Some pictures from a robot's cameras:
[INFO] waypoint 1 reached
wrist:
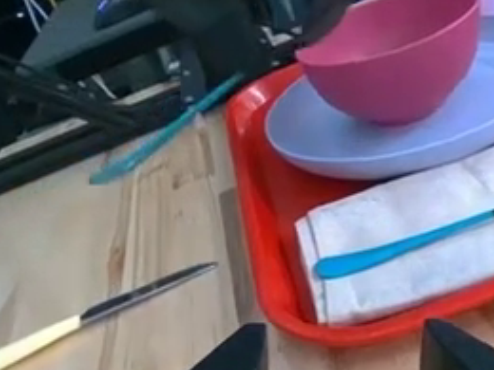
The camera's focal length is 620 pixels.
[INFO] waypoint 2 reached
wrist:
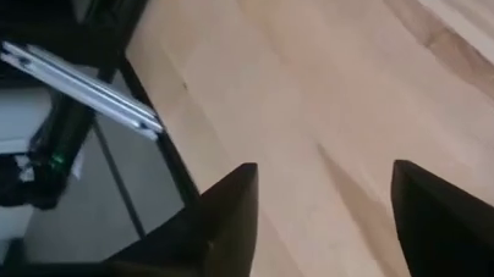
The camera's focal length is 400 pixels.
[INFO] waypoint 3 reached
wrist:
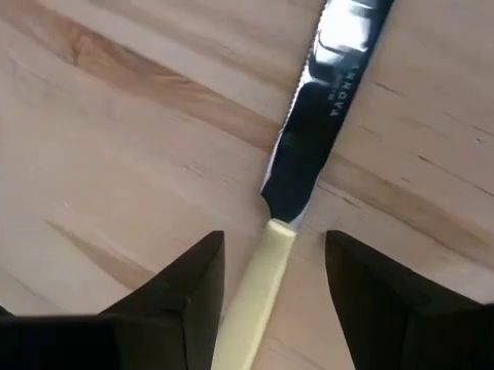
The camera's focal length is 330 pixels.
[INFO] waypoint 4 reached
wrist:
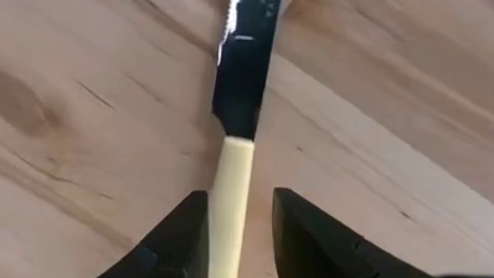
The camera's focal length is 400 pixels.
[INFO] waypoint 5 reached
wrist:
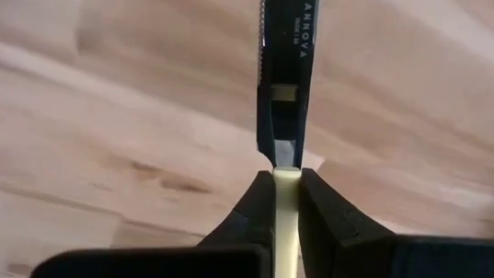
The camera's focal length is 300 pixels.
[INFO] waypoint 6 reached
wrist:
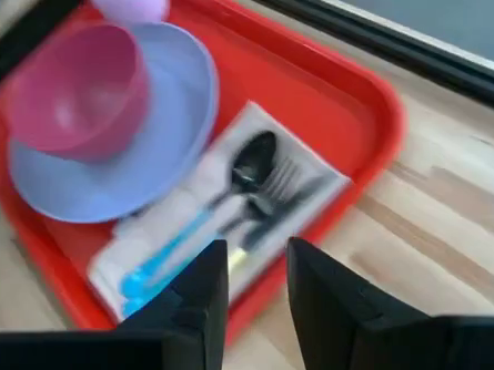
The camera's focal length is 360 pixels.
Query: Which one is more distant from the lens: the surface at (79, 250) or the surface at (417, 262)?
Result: That's the surface at (79, 250).
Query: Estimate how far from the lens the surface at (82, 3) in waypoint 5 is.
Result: Roughly 12.1 cm.
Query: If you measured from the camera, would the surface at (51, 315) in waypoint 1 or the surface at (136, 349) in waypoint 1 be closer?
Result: The surface at (136, 349) in waypoint 1 is closer.
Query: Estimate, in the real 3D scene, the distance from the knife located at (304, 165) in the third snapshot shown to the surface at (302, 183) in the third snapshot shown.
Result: My estimate is 0.5 cm.
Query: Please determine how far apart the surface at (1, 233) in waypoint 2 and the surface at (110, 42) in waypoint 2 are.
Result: Close to 366.6 cm.
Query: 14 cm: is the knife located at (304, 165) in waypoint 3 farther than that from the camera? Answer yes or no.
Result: No.
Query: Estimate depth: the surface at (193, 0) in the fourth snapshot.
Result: Around 12.1 cm.
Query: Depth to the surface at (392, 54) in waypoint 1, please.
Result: Approximately 42.9 cm.
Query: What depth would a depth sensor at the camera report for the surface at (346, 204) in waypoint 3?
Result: The depth is 8.7 cm.
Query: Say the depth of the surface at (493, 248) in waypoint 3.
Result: The depth is 7.8 cm.
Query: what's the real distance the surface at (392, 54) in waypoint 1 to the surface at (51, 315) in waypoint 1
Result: Around 32.2 cm, point to point.
